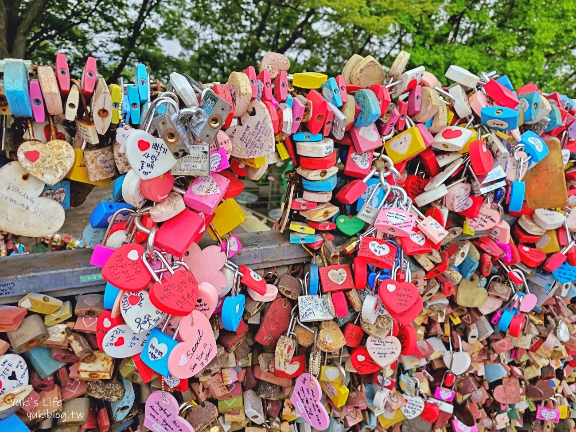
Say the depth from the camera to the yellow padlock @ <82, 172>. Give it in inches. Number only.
15.5
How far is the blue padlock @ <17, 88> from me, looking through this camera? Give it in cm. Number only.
34.3
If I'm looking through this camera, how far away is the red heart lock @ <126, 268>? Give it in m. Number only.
0.374
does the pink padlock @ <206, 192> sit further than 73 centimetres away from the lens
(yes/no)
no
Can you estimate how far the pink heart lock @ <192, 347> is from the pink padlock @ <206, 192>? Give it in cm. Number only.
14.9
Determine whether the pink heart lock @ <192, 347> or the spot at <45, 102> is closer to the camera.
spot at <45, 102>
